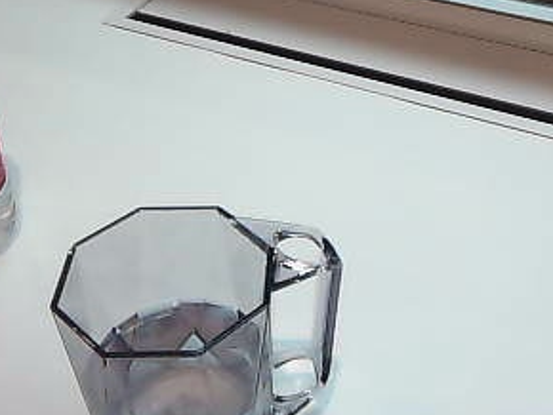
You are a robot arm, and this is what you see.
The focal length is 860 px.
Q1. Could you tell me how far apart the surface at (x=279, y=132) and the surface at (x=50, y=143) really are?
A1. 14.8cm

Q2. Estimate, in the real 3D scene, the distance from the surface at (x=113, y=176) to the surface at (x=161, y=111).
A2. 7.5cm

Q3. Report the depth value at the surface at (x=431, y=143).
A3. 56.1cm

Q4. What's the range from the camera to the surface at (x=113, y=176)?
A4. 54.1cm

